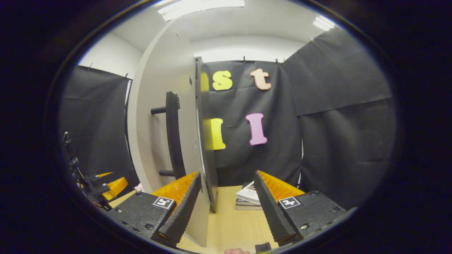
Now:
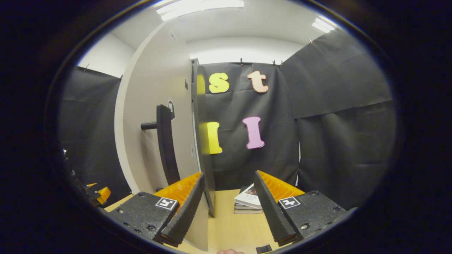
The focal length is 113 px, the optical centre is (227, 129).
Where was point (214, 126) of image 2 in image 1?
[217, 122]
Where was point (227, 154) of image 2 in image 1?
[230, 150]
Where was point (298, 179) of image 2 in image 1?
[301, 176]
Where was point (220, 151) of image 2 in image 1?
[223, 147]
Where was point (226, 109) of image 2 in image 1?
[229, 106]
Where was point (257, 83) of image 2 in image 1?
[260, 80]
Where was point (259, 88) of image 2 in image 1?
[262, 86]
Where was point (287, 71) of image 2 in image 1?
[289, 68]
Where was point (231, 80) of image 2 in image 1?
[234, 78]
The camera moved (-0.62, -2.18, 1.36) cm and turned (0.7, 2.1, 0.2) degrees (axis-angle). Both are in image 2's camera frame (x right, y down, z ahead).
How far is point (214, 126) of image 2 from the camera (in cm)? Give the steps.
Same point in image 1: (217, 122)
Lens distortion: small
Corrected for the turn = (217, 122) rotated by (-0.7, -2.1, -0.2) degrees = (213, 123)
Disparity in y = 123 − 126 = -3 px, too small to triangulate
Depth by eye ≈ 95.7 cm
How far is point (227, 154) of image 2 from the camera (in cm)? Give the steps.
Same point in image 1: (230, 150)
Lens distortion: small
Corrected for the turn = (230, 150) rotated by (-0.7, -2.1, -0.2) degrees = (226, 151)
Disparity in y = 151 − 154 = -3 px, too small to triangulate
Depth by eye ≈ 92.3 cm
